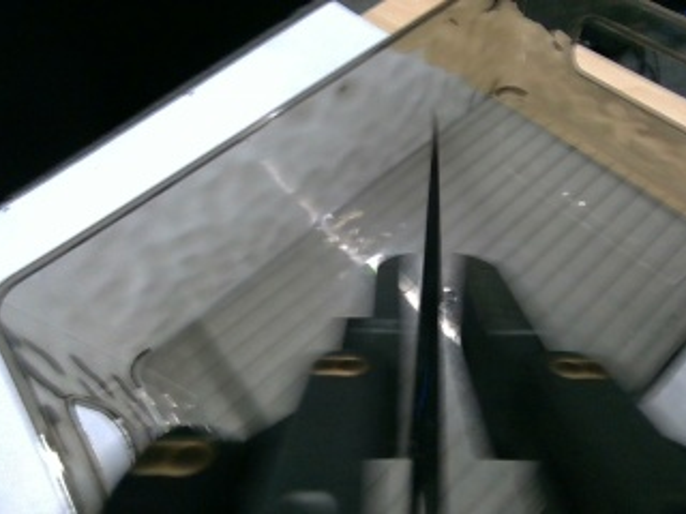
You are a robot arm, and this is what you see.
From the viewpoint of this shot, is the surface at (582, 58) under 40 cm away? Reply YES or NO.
YES
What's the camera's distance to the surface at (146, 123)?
Maybe 29.8 cm.
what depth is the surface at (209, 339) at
21.8 cm, roughly.
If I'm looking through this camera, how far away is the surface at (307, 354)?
Estimated at 20.6 cm.
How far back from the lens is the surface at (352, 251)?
It's about 22.7 cm away.
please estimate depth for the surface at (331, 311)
Approximately 21.4 cm.
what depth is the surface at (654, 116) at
Estimated at 20.4 cm.
